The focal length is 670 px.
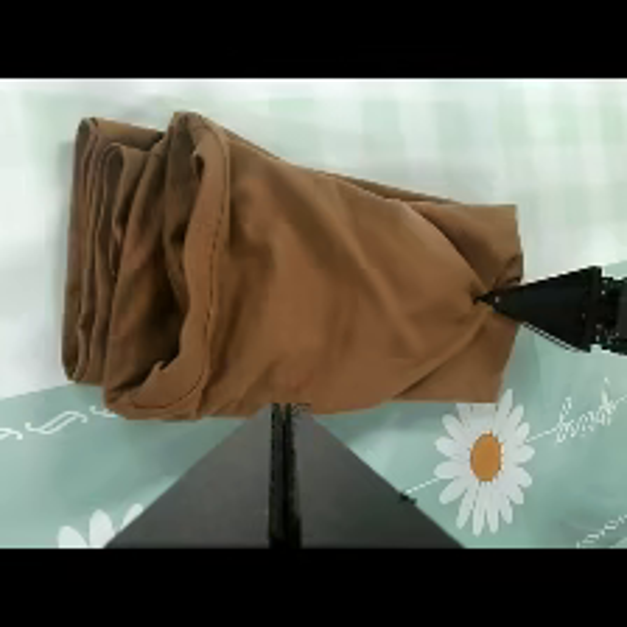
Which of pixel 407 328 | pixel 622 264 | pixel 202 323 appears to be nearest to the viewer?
pixel 202 323

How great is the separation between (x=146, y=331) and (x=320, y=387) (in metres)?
0.126

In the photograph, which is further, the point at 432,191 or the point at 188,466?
the point at 432,191

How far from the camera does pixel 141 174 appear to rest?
364 mm

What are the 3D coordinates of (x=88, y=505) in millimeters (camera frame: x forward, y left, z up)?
(366, 111, -99)

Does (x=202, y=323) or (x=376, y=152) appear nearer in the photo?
(x=202, y=323)

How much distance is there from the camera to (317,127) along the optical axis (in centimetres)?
46.5

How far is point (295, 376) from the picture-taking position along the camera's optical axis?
0.420 metres

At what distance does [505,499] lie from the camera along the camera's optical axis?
559 millimetres

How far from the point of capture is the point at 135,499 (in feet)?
1.249

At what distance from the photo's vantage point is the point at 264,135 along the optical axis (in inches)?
17.31

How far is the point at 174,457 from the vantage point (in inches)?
15.56

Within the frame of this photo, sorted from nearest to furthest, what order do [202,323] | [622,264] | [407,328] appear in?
[202,323] < [407,328] < [622,264]

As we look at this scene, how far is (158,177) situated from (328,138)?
0.151m

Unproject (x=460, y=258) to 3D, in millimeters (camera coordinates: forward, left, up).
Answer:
(477, -119, 46)

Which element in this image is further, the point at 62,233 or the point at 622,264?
the point at 622,264

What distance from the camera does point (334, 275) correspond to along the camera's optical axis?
0.426m

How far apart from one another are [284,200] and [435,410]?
0.714 ft

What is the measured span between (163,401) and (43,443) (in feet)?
0.219

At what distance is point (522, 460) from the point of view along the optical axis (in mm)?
575

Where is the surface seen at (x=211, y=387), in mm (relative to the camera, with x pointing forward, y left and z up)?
(389, 47, -37)

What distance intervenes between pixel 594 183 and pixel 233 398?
451 millimetres

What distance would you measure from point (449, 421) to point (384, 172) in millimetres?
199
